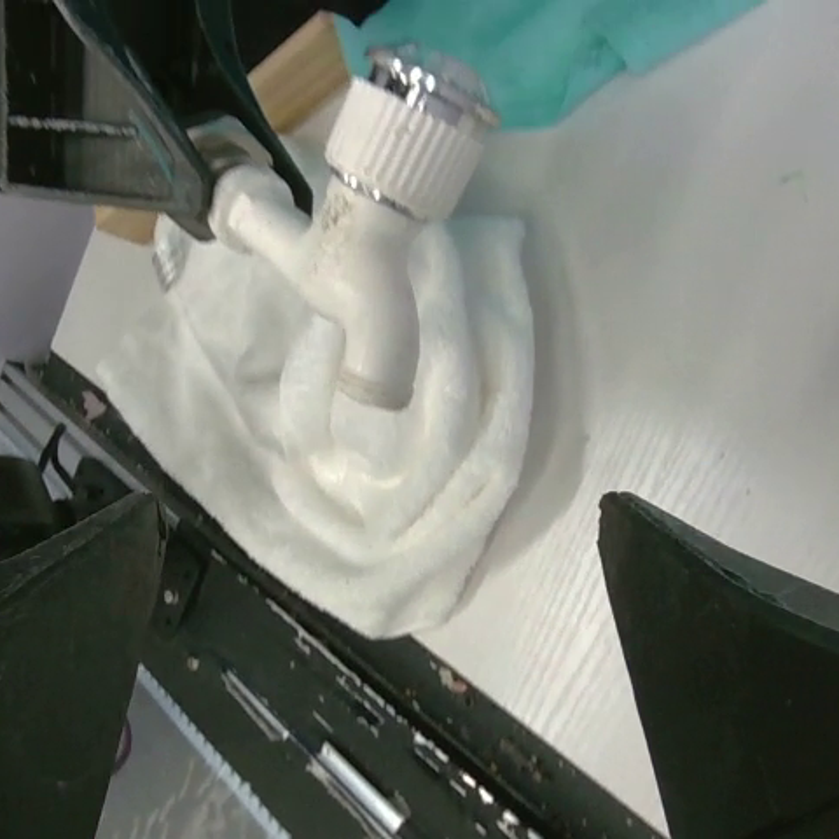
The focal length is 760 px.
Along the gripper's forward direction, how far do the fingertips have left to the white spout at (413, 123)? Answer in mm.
Roughly 85 millimeters ahead of the tips.

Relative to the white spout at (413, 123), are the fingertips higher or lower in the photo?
The fingertips are lower in the photo.

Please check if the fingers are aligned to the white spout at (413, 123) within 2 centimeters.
no

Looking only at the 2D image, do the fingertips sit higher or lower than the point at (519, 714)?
The fingertips are higher in the 2D image.

